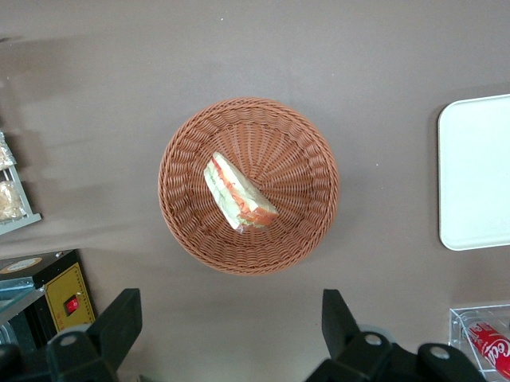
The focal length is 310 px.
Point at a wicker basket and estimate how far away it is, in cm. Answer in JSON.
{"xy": [187, 239], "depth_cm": 52.3}
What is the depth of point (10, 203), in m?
0.540
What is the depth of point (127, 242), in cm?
58.5
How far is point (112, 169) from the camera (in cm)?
55.7
